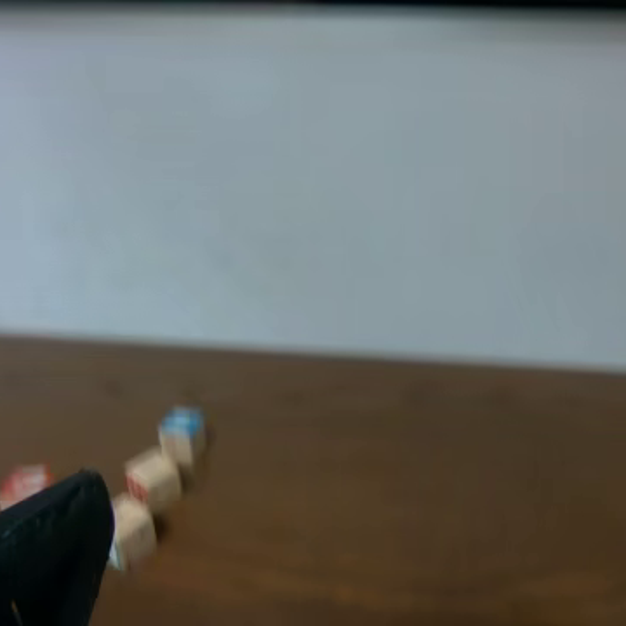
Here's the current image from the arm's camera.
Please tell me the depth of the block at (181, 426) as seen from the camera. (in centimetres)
About 49.2 centimetres from the camera.
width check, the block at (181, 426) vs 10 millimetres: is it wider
yes
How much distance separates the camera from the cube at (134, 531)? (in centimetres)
39.1 centimetres.
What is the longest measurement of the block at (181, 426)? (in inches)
I'd put the block at (181, 426) at 2.1 inches.
